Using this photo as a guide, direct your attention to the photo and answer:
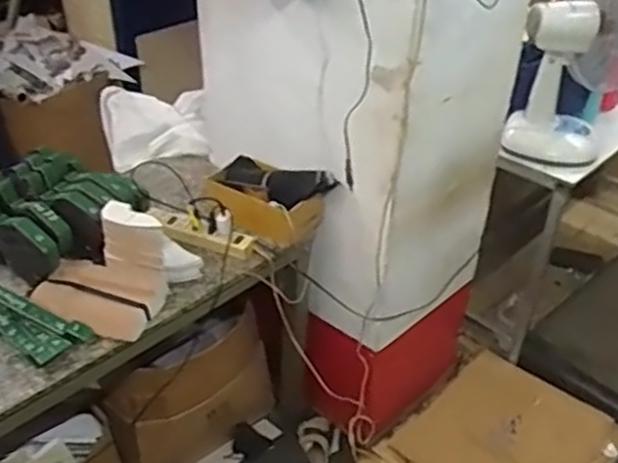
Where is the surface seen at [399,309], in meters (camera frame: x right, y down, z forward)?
(0.241, 0.207, 1.899)

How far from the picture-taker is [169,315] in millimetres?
1585

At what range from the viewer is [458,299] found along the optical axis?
225.9 centimetres

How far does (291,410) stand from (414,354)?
42.3 centimetres

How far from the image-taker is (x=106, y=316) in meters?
1.547

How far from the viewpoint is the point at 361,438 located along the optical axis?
2194 mm

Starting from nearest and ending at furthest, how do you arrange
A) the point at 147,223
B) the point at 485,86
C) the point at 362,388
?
the point at 147,223, the point at 485,86, the point at 362,388

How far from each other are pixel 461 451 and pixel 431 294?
2.012ft

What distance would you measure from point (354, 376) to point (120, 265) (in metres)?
0.835

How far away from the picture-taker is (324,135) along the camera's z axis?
155.2cm

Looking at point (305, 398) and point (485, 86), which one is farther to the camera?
point (305, 398)

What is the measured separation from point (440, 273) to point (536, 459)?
736mm

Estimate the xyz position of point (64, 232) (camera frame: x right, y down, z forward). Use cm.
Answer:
(-57.2, 0.3, 164.7)

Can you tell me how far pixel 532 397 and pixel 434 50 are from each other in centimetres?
131.2

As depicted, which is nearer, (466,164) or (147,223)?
(147,223)

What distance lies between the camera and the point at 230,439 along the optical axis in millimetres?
2162

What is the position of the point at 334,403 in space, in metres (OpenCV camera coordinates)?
(0.079, 0.531, 2.188)

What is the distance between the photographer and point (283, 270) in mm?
1839

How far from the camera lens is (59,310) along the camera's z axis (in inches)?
61.77

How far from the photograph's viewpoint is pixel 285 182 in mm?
1755

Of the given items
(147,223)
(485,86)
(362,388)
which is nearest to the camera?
(147,223)

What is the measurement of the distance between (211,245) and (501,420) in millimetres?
1164
